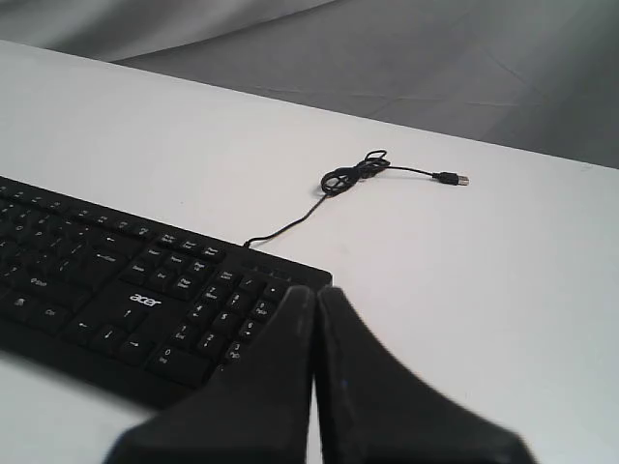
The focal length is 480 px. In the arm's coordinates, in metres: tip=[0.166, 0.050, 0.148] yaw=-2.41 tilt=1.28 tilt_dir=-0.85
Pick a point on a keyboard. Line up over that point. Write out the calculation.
Keyboard: pixel (135, 289)
Where the gripper would land: below the image
Offset right in the image ~ -0.109 m
Offset up in the image ~ 0.160 m
Image right, in the arm's axes = (cos(yaw), sin(yaw)) = (cos(-2.41), sin(-2.41)) = (-0.744, -0.668)
Image up, in the arm's axes = (-sin(yaw), cos(yaw)) = (0.668, -0.744)
Move = offset right * image right + offset up * image up = -0.109 * (-0.744, -0.668) + 0.160 * (0.668, -0.744) = (0.188, -0.046) m
Target = tip + move = (0.166, 0.050) + (0.188, -0.046) = (0.354, 0.004) m
Distance to move = sqrt(0.188**2 + (-0.046)**2) = 0.194 m
Lined up already (within 0.02 m)? 0.194 >= 0.02, so no
